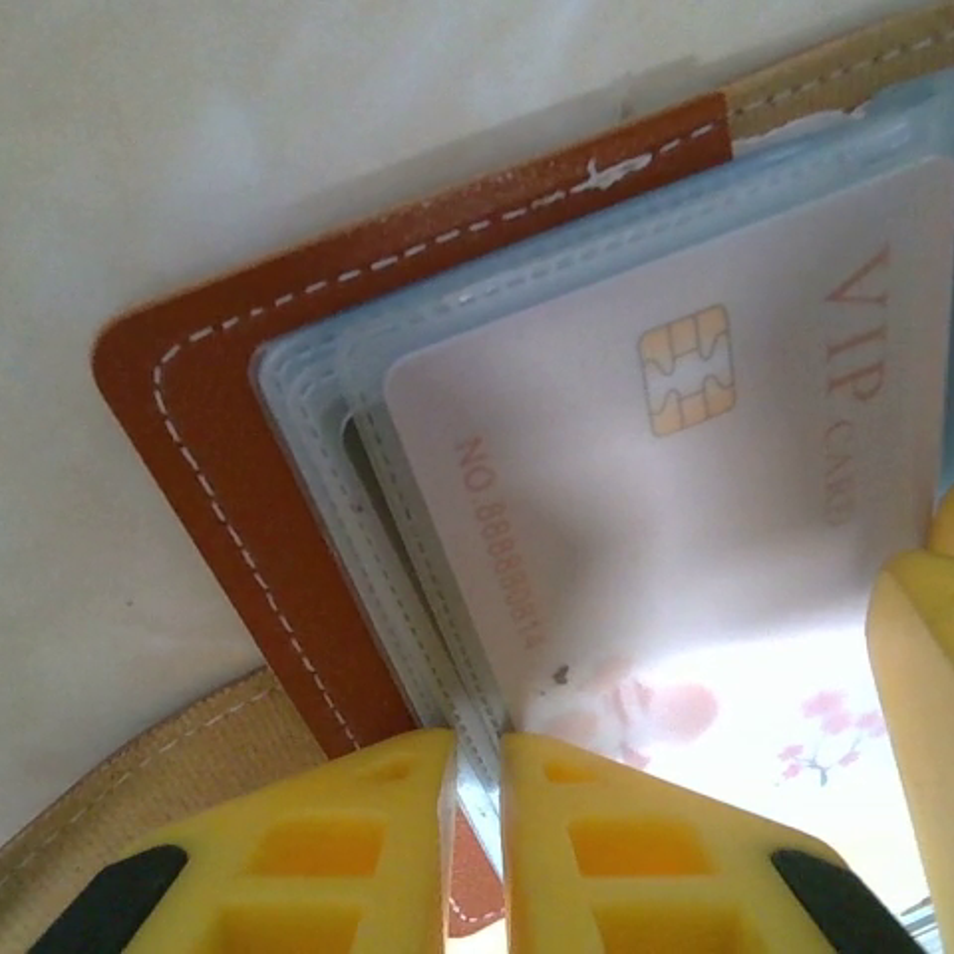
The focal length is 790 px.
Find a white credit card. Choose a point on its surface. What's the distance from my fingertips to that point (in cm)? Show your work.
Where the fingertips would meet: at (478, 769), depth ≈ 9.4 cm
White credit card: at (676, 458), depth ≈ 7.6 cm
Ahead = object depth − fingertip depth = 7.6 − 9.4 = -1.8 cm
Right of the fingertips ≈ 1.9 cm
Down from the fingertips ≈ -3.7 cm
Straight-line distance = √(ahead² + right² + down²) = √((-1.8)² + 1.9² + (-3.7)²) = 4.5 cm
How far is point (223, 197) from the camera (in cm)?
6.3
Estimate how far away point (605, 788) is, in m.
0.07
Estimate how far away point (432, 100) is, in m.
0.06
